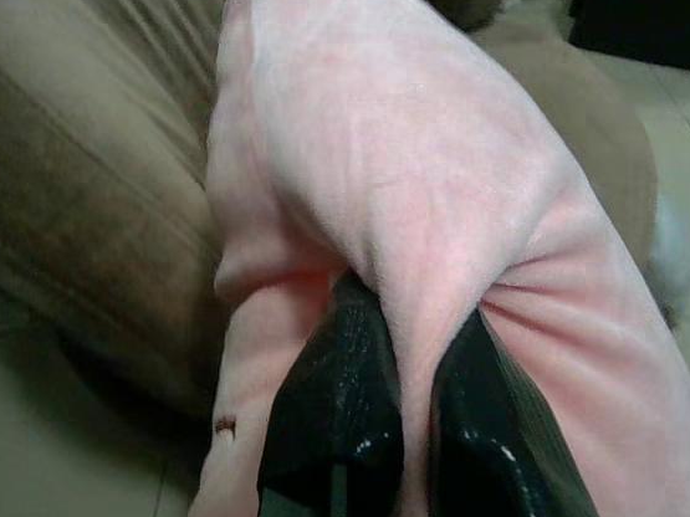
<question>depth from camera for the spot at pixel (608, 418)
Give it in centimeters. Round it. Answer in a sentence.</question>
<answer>The depth of the spot at pixel (608, 418) is 11 cm.</answer>
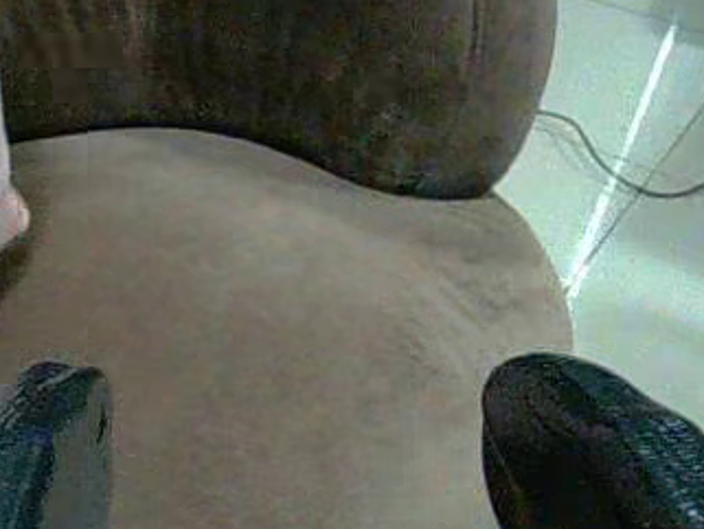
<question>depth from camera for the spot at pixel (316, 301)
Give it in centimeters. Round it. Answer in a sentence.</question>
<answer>The depth of the spot at pixel (316, 301) is 59 cm.</answer>
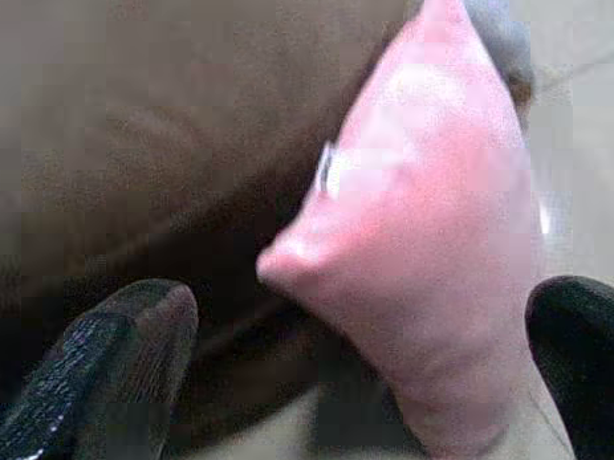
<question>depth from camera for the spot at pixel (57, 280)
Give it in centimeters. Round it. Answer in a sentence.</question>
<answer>The depth of the spot at pixel (57, 280) is 38 cm.</answer>
